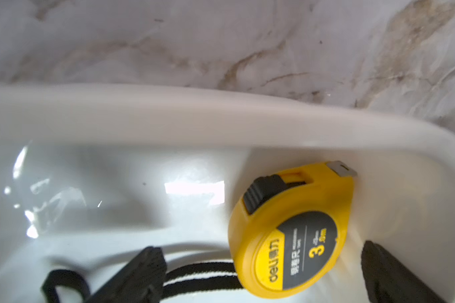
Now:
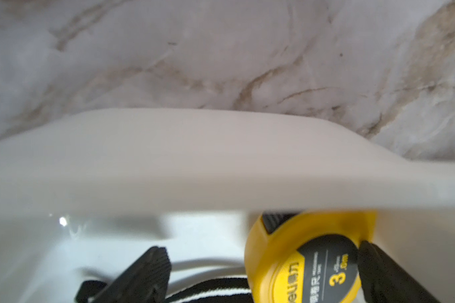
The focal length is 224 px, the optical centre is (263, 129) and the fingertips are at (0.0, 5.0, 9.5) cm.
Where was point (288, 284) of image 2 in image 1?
[269, 259]
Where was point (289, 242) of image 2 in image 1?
[269, 220]
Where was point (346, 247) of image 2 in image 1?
[325, 223]
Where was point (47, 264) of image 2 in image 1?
[10, 253]
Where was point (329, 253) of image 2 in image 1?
[308, 229]
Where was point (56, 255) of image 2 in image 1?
[20, 244]
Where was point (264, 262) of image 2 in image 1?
[246, 239]
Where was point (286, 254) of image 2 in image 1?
[266, 232]
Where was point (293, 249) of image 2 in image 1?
[273, 227]
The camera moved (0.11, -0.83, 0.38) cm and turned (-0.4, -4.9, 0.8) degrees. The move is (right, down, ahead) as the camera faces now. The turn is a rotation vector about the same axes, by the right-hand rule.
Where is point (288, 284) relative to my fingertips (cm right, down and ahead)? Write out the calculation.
Same point in image 1: (269, 259)
Lens distortion: small
Without the rotation = (269, 259) rotated by (0.4, 4.9, -0.8) degrees = (290, 257)
Shift in y = 257 - 284 = -27 px
Pixels from centre = 257 - 129 = 128 px
Depth = (focal length * move down - pixels from centre * move ahead) / shift = (224 * (-0.83) - 128 * 0.38) / (-27) = (-185.92 - 48.64) / (-27) = -234.56 / (-27) = 8.7 cm
Right of the camera ≈ 1.0 cm
Down from the camera ≈ 5.6 cm
From the fingertips = (right, down, depth) - fingertips = (1.0, 5.6, 8.7) - (0.0, 5.0, 9.5) = (1.0, 0.6, -0.8) cm
Would the fingertips close on that exact spot? yes
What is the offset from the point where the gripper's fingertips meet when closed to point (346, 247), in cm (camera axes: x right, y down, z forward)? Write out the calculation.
Same point in image 1: (325, 223)
Lens distortion: small
Without the rotation = (325, 223) rotated by (0.4, 4.9, -0.8) degrees = (347, 223)
Shift in y = 223 - 247 = -24 px
Pixels from centre = 223 - 129 = 94 px
Depth = (focal length * move down - pixels from centre * move ahead) / shift = (224 * (-0.83) - 94 * 0.38) / (-24) = (-185.92 - 35.72) / (-24) = -221.64 / (-24) = 9.2 cm
Right of the camera ≈ 3.4 cm
Down from the camera ≈ 4.5 cm
From the fingertips = (right, down, depth) - fingertips = (3.4, 4.5, 9.2) - (0.0, 5.0, 9.5) = (3.4, -0.5, -0.3) cm
Would the fingertips close on that exact spot? maybe
